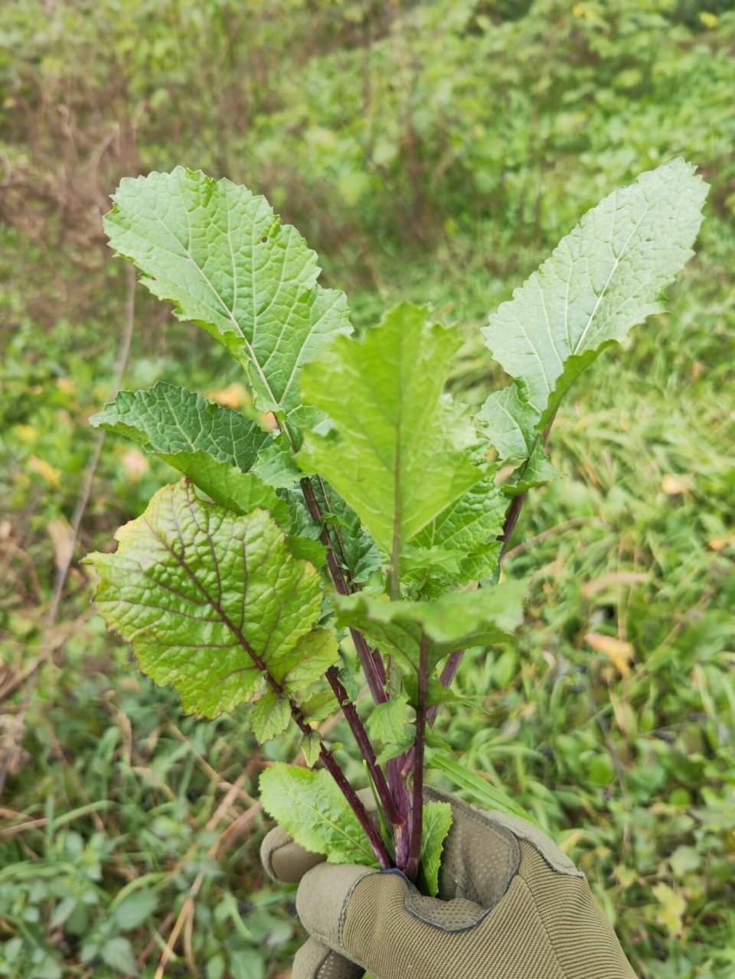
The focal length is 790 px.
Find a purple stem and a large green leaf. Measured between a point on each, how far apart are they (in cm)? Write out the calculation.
Purple stem: pixel (308, 731), depth ≈ 29.4 cm
Large green leaf: pixel (590, 297), depth ≈ 29.1 cm
Gap across the image ≈ 19.1 cm
Depth gap = 29.4 - 29.1 = 0.3 cm
Total distance = √(gap across the image² + depth gap²) = √(19.1² + 0.3²) = 19.1 cm
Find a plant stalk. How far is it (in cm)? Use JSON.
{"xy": [506, 541], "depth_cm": 31.6}
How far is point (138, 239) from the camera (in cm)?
27.6
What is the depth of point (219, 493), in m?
0.262
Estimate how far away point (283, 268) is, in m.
0.292
